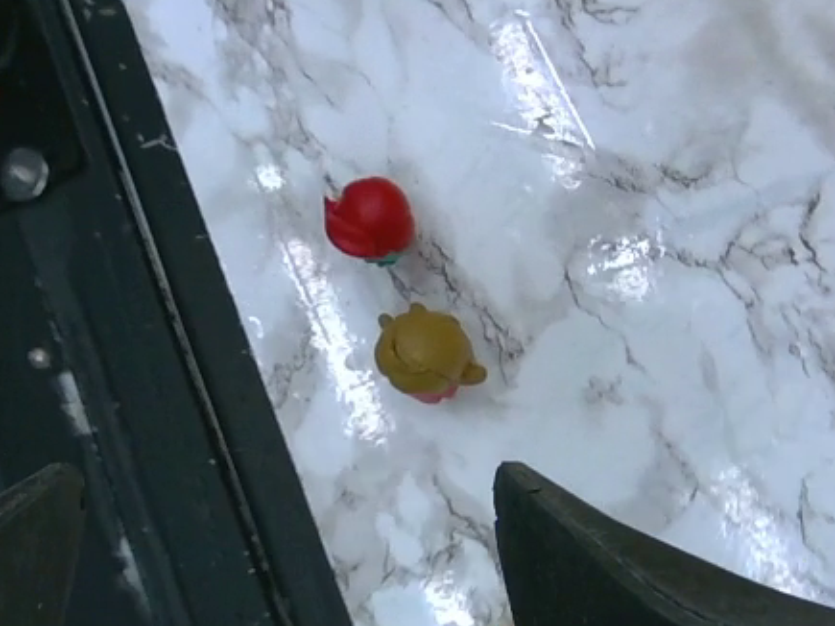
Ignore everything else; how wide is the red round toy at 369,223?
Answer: 1.4 inches
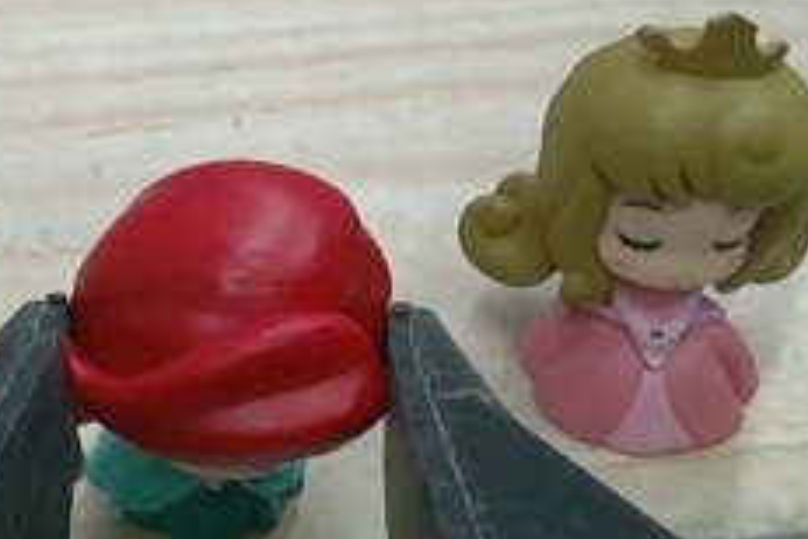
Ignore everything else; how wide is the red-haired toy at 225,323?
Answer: 1.3 inches
